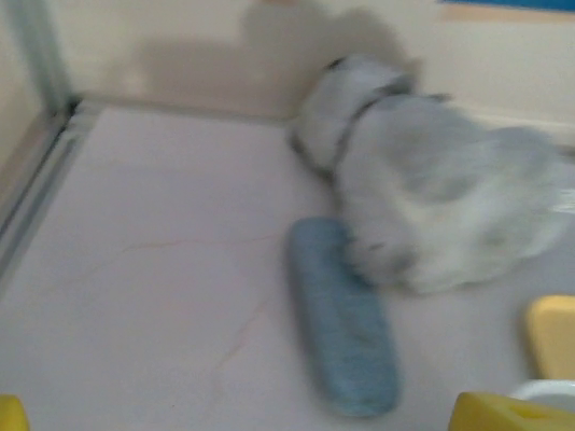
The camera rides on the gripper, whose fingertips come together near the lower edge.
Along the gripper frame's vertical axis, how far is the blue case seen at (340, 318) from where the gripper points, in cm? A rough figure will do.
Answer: Down 9 cm
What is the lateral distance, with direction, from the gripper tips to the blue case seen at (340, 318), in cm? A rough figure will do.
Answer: Right 7 cm
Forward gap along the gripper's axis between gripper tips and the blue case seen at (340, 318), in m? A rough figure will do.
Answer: Around 0.18 m
